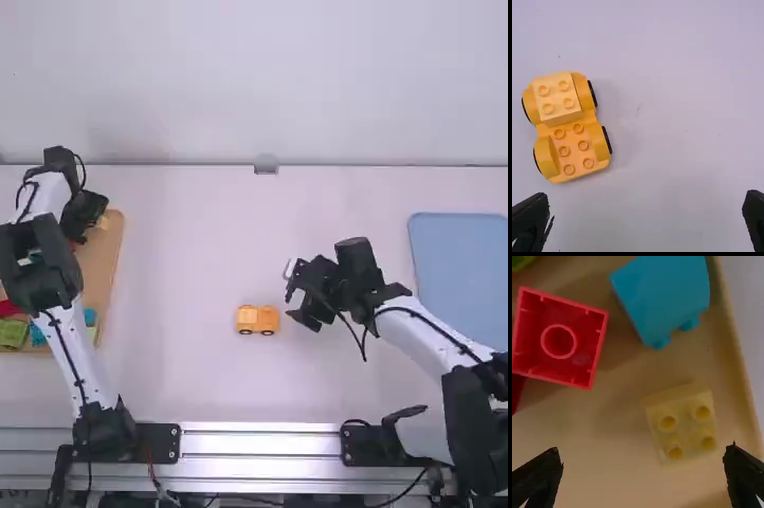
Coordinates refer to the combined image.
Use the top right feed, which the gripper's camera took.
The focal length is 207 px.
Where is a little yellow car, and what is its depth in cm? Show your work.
Pixel: (574, 145)
Edges: (548, 75), (580, 176)
Size in the image = √((580 − 548)² + (176 − 75)²) = 106 px
Real size ≈ 8.9 cm
Depth = focal length × real size / size in the image = 207 × 8.9 / 106 = 17.4 cm
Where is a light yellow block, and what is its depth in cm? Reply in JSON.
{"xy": [558, 99], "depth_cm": 16.6}
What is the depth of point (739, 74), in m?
0.243
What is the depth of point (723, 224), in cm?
19.2
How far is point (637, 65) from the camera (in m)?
0.228
